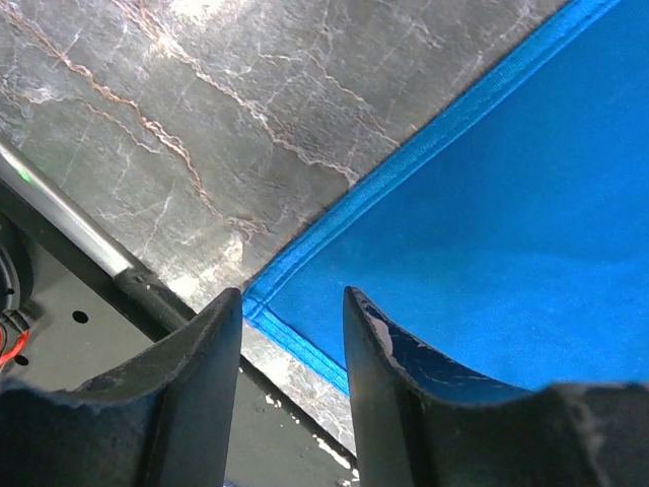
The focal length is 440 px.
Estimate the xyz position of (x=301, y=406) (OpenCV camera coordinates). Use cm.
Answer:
(-1.1, 7.3, 19.7)

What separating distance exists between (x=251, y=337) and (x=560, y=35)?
0.470 ft

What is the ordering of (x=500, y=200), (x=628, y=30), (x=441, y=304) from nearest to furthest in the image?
(x=628, y=30), (x=500, y=200), (x=441, y=304)

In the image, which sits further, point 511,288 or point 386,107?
point 511,288

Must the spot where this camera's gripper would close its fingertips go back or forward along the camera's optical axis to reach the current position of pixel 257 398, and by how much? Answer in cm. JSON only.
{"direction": "forward", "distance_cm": 4.4}

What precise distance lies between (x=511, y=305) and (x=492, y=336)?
1.6cm

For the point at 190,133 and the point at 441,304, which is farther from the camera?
the point at 441,304

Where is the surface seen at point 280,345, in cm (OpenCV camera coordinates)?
(-1.8, 4.1, 17.6)

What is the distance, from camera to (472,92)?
0.128 metres

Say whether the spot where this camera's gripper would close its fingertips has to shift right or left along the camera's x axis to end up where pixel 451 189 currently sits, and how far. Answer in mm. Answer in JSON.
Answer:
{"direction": "right", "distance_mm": 53}

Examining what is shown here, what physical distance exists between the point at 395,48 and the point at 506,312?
104 mm

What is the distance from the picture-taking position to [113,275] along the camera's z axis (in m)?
0.161

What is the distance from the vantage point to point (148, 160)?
0.455 feet

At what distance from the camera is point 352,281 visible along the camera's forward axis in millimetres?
161

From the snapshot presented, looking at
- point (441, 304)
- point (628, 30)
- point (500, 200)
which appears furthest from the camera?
point (441, 304)

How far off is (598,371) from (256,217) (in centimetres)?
15.2

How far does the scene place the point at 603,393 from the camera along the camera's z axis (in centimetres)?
3.4

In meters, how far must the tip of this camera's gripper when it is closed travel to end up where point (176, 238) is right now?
0.046

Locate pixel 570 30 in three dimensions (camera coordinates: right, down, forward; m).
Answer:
(0.065, -0.057, 0.120)

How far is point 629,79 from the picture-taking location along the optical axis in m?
0.127

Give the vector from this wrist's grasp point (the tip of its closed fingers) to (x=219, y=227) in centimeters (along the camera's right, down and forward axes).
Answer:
(-2.5, -2.5, 0.2)

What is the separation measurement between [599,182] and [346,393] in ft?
0.406

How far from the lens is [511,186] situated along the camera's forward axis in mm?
143

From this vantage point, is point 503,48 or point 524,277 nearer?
point 503,48

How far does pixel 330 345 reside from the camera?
17.8 centimetres

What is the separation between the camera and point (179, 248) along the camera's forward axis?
155 millimetres

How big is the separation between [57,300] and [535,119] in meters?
0.175
